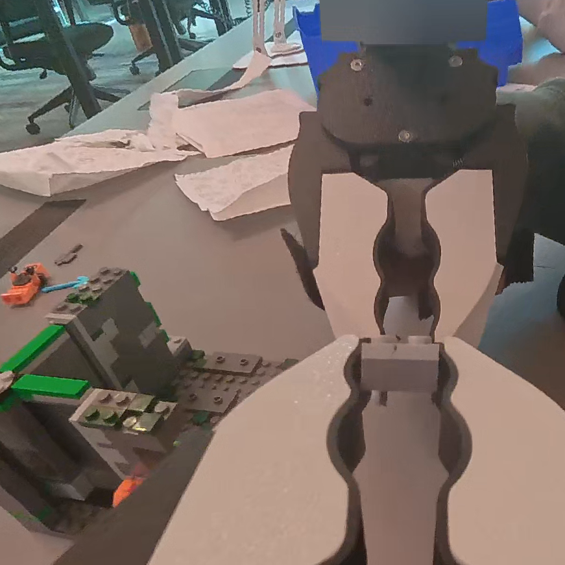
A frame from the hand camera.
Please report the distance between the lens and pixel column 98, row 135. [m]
0.812 metres.
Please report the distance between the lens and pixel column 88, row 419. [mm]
208 millimetres.
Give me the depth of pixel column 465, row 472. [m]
0.076 metres.
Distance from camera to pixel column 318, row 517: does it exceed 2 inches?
Yes.
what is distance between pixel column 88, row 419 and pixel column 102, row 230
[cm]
36.8 centimetres.
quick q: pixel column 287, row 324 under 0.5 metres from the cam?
Yes.
